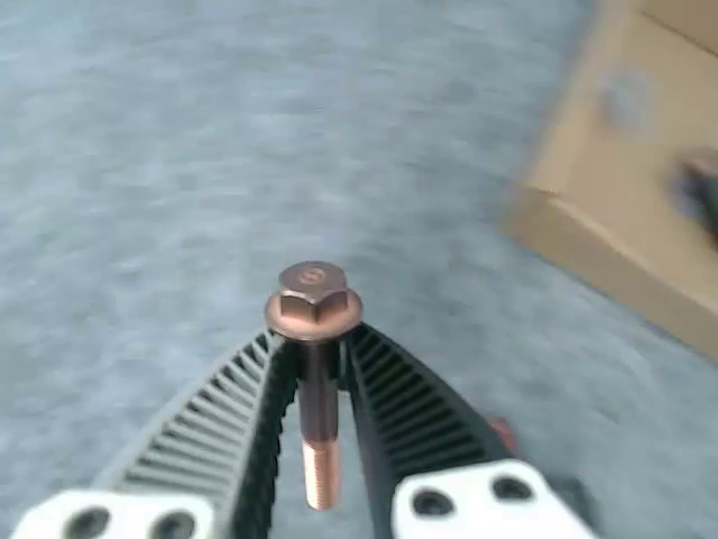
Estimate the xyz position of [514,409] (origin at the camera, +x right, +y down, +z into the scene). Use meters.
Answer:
(0.061, 0.054, 0.198)

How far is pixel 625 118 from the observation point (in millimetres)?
233

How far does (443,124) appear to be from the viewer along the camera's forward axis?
22.3cm

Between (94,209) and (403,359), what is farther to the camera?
(94,209)

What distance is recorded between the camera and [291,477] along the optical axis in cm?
18.2

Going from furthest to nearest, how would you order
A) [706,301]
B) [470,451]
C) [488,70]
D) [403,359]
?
1. [488,70]
2. [706,301]
3. [403,359]
4. [470,451]

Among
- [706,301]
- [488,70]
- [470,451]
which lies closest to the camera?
[470,451]

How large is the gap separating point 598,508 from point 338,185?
0.161 metres

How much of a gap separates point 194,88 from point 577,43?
178mm

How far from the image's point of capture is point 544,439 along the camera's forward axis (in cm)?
19.7

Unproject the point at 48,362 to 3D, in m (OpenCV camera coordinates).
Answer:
(-0.111, 0.032, 0.182)

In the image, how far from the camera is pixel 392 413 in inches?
3.63

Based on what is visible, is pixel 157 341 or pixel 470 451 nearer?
pixel 470 451

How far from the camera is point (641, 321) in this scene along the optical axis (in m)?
0.213

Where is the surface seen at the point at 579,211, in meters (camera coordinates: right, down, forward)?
(0.076, -0.021, 0.175)

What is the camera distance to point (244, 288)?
0.644ft

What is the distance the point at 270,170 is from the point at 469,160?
0.280 feet

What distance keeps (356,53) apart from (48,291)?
159 millimetres

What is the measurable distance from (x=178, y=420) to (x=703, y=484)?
211 mm

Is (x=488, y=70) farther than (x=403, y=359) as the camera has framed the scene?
Yes

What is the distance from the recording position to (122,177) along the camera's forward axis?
200mm

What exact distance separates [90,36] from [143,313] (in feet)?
0.396

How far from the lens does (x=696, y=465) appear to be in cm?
20.2
